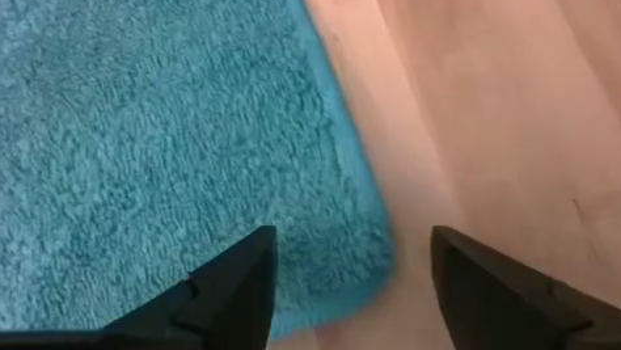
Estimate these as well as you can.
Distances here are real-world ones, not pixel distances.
Straight-line distance, point 250,311 to point 519,3: 4in.
Depth-wise, of point 250,311 and point 239,131, the nearer is point 250,311.
The vector from point 239,131 to point 152,108 has a length of 1in.
The camera is separated from point 519,3 by 4in.
Straight-line distance, point 334,21 to point 405,80: 1in.
